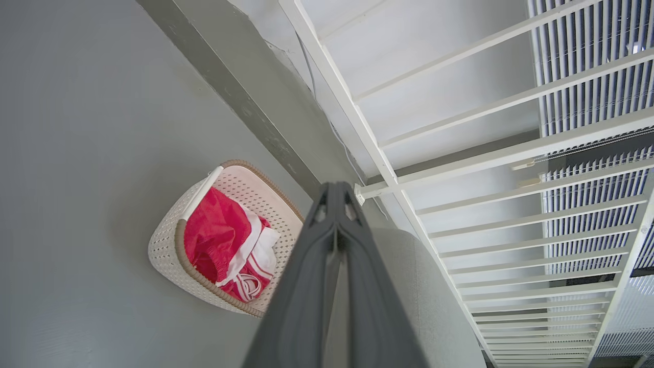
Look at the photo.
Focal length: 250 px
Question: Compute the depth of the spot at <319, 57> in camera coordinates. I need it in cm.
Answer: 66 centimetres

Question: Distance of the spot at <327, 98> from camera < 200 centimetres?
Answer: yes

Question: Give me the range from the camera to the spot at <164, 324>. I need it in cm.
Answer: 40 centimetres

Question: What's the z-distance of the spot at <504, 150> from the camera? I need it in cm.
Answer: 81 centimetres

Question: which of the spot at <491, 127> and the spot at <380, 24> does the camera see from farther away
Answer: the spot at <491, 127>

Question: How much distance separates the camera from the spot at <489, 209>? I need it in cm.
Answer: 106 centimetres

